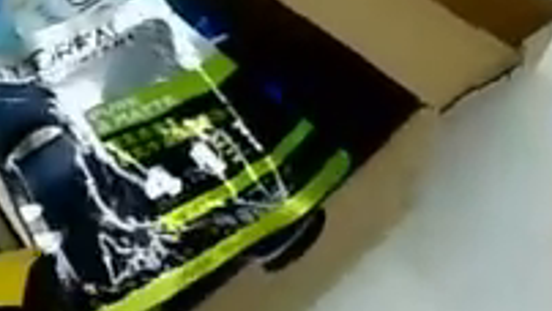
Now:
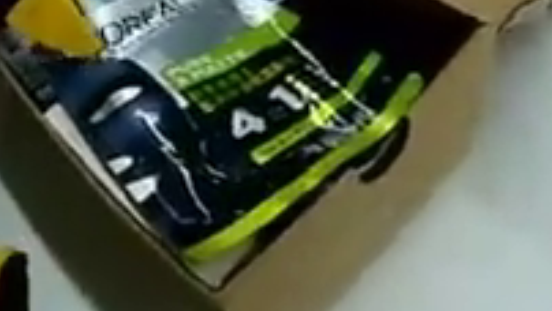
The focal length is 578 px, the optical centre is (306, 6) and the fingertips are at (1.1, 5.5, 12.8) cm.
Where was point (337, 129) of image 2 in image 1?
[253, 203]
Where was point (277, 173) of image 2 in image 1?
[186, 243]
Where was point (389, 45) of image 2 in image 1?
[323, 113]
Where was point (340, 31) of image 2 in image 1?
[278, 85]
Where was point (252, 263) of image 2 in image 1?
out of view
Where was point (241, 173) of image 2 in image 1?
[150, 239]
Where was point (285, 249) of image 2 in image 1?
out of view
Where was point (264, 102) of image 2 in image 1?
[183, 160]
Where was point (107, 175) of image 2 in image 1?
[19, 223]
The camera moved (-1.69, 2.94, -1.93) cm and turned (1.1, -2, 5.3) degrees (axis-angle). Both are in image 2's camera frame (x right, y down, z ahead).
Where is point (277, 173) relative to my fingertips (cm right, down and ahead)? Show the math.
In image 1: (186, 243)
Lens distortion: too large to triangulate
Estimated depth ≈ 20.8 cm
Right of the camera ≈ -1.1 cm
Down from the camera ≈ 6.2 cm
Offset = (right, down, depth) - fingertips = (-1.1, 6.2, 20.8) - (1.1, 5.5, 12.8) = (-2.2, 0.7, 8.0) cm
Is that point where the fingertips would close? no
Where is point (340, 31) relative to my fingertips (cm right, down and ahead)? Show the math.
In image 1: (278, 85)
Lens distortion: small
With the camera's turn undone = (278, 85) rotated by (-1.1, 2, -5.3) degrees = (306, 98)
Parallax in y = 98 - 31 = 67 px
Pixels from centre = 98 - 6 = 92 px
Depth = (focal length * move down - pixels from centre * move ahead) / parallax = (578 * 2.94 - 92 * (-1.93)) / 67 = (1699.32 - (-177.56)) / 67 = 1876.88 / 67 = 28.0 cm
Right of the camera = (x - centre x) * depth / focal length = (340 - 306) * 28.0 / 578 = 1.6 cm
Down from the camera = (y - centre y) * depth / focal length = (31 - 6) * 28.0 / 578 = 1.2 cm
Offset = (right, down, depth) - fingertips = (1.6, 1.2, 28.0) - (1.1, 5.5, 12.8) = (0.5, -4.3, 15.2) cm
Is that point where the fingertips would close? no
